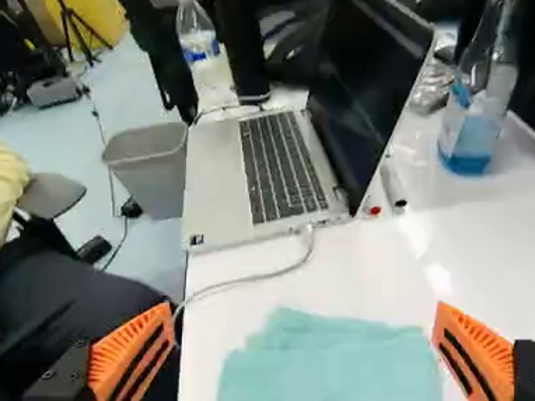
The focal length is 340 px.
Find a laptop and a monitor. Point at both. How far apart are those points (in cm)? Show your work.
Laptop: at (271, 174), depth ≈ 51.1 cm
Monitor: at (373, 42), depth ≈ 39.5 cm
Gap in the image plane ≈ 18.7 cm
Depth gap = 51.1 - 39.5 = 11.6 cm
Total distance = sqrt(gap in the image plane^2 + depth gap^2) = sqrt(18.7^2 + 11.6^2) = 22.0 cm
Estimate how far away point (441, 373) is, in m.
0.302
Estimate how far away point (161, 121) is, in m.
2.267
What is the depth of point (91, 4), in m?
3.217
